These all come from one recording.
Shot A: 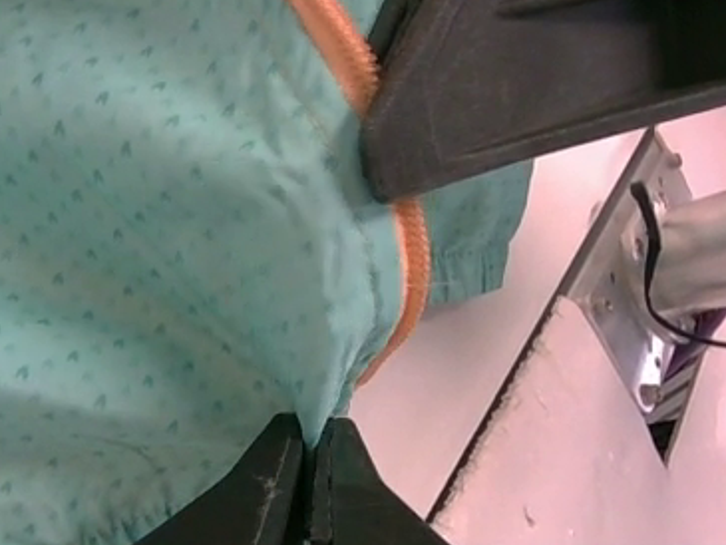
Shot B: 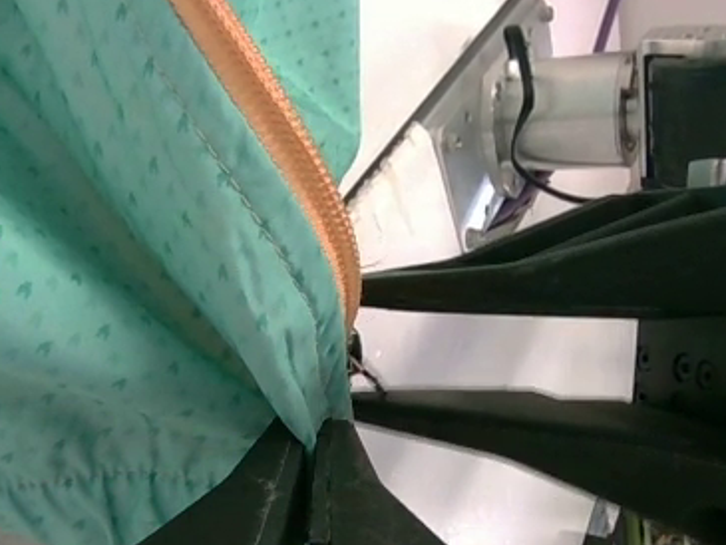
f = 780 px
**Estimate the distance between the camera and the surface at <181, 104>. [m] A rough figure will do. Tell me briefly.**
The depth is 0.12 metres.

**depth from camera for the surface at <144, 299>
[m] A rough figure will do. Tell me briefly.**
About 0.14 metres from the camera.

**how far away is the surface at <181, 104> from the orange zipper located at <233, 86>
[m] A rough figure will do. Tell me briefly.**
Around 0.01 metres, point to point.

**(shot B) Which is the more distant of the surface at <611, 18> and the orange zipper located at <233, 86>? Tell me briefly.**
The surface at <611, 18> sits farther back.

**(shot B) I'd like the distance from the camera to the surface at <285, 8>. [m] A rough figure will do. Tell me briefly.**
About 0.24 metres from the camera.

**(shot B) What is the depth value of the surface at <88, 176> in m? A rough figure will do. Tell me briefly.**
0.14 metres, roughly.

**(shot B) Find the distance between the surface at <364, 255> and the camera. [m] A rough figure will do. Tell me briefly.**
It's roughly 0.36 metres from the lens.

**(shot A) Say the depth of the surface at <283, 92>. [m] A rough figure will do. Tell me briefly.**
Roughly 0.13 metres from the viewpoint.

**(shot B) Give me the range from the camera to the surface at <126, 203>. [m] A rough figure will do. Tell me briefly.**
It's about 0.13 metres away.

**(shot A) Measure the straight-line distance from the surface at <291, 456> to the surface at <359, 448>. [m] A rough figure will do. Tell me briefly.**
Around 0.01 metres, point to point.

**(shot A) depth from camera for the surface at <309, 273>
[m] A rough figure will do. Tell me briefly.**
Looks like 0.13 metres.

